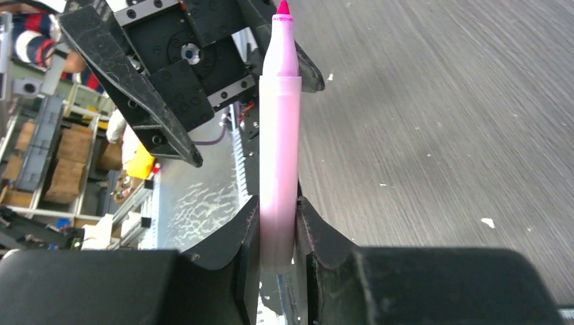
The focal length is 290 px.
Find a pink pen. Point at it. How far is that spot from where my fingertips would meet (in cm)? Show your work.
Where the fingertips would meet: pixel (277, 201), depth ≈ 14.9 cm
Pink pen: pixel (279, 80), depth ≈ 9.5 cm
Ahead = object depth - fingertip depth = 9.5 - 14.9 = -5.4 cm
Right of the fingertips ≈ 0.2 cm
Down from the fingertips ≈ -4.6 cm
Distance = √(ahead² + right² + down²) = √((-5.4)² + 0.2² + (-4.6)²) = 7.1 cm
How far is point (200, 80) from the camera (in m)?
0.24
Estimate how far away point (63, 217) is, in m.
3.18
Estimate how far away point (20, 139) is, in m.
3.14
